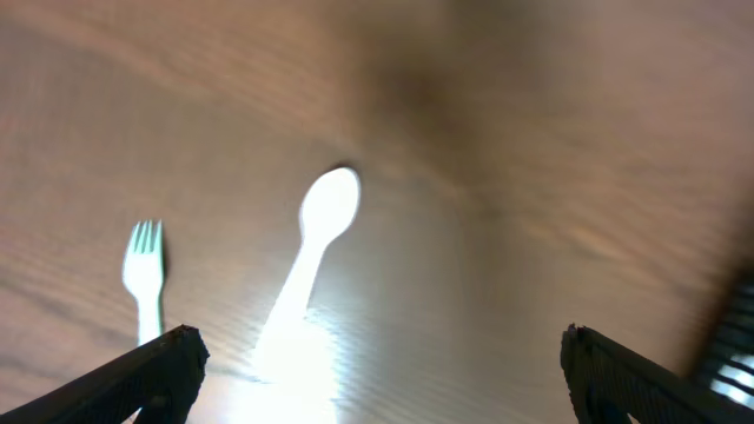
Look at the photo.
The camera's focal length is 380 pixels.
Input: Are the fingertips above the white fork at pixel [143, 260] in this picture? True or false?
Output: False.
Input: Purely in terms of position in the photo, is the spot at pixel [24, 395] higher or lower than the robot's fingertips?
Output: In the photo, the spot at pixel [24, 395] appears lower than the robot's fingertips.
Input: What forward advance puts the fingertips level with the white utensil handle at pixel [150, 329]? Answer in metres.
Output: 0.146 m more.
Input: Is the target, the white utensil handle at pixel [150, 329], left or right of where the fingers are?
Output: For the white utensil handle at pixel [150, 329], it's left.
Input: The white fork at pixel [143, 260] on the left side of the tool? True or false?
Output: true
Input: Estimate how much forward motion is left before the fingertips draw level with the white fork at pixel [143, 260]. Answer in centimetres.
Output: Estimated 16.2 cm.
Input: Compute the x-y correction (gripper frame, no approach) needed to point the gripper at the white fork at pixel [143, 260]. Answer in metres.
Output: To line the gripper up with the white fork at pixel [143, 260] in its own frame, it should move 0.172 m to the left and 0.081 m down.
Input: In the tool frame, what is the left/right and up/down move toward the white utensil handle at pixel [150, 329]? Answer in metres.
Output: To line the gripper up with the white utensil handle at pixel [150, 329] in its own frame, it should move 0.172 m to the left and 0.131 m down.
